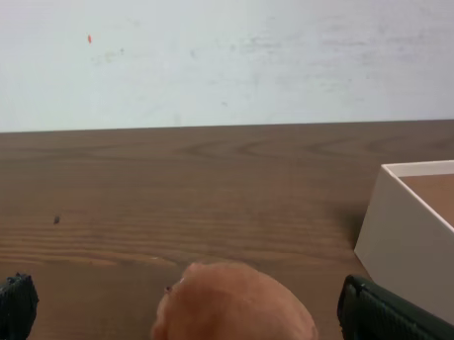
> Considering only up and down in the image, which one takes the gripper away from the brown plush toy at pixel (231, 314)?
up
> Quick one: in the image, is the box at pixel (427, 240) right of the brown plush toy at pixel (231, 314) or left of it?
right
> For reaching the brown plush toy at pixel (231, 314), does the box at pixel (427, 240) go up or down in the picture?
down
